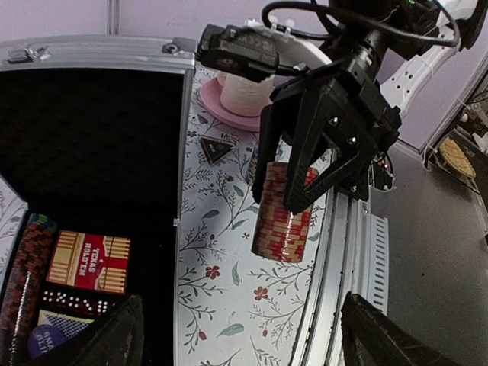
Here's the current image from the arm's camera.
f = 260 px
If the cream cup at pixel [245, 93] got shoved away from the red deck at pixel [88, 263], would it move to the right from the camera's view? yes
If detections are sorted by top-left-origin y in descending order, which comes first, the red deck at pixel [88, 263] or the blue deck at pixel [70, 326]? the blue deck
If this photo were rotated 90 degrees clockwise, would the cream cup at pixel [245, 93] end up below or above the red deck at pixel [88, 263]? below
